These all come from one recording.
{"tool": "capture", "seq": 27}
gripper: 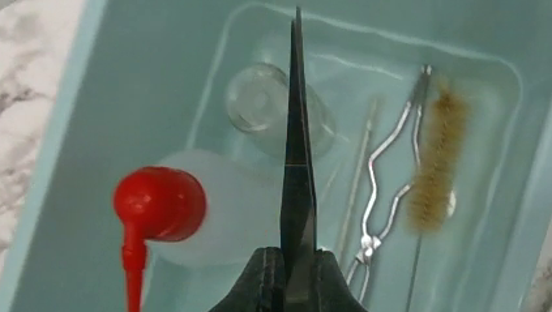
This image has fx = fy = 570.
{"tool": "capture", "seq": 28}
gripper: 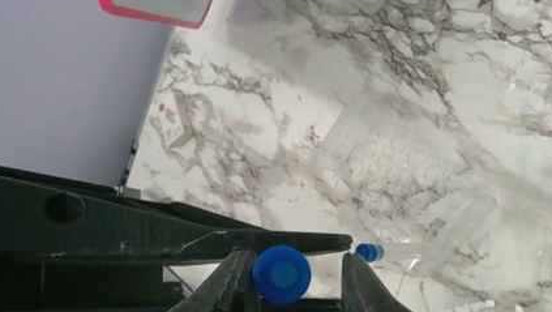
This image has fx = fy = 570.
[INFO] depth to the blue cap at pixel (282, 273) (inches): 5.0
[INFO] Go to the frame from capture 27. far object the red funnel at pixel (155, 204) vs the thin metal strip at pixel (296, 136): red funnel
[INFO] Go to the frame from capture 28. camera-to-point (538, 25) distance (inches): 15.3
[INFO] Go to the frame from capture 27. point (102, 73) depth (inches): 10.6
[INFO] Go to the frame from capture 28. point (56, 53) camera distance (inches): 25.8
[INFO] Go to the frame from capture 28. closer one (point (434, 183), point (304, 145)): point (434, 183)
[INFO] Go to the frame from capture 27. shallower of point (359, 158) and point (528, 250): point (528, 250)
